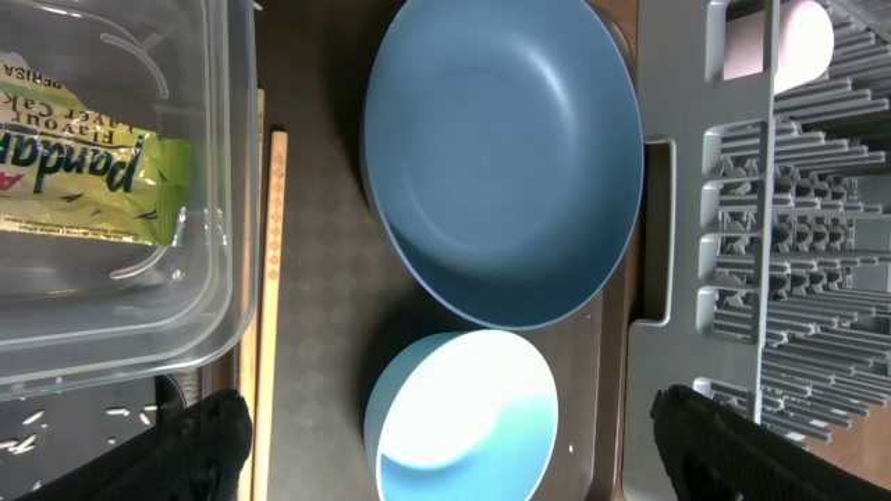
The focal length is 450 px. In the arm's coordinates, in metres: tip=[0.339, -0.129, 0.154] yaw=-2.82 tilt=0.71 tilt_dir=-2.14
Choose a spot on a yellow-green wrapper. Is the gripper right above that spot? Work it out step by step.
Yellow-green wrapper: at (93, 174)
Spot straight below the gripper: (273, 309)
Offset right in the picture ≈ -0.069 m
Offset up in the picture ≈ 0.059 m
Picture right, in the arm's axes = (cos(yaw), sin(yaw)) = (cos(-2.82), sin(-2.82)) = (-0.949, -0.316)
Picture up, in the arm's axes = (-sin(yaw), cos(yaw)) = (0.316, -0.949)
Move = offset right · picture right + offset up · picture up = -0.069 · (-0.949, -0.316) + 0.059 · (0.316, -0.949) = (0.084, -0.034) m
New position = tip + move = (0.339, -0.129) + (0.084, -0.034) = (0.423, -0.163) m
Distance to move = √(0.084² + (-0.034)²) = 0.091 m
Lined up (within 0.02 m)? 0.091 ≥ 0.02, so no
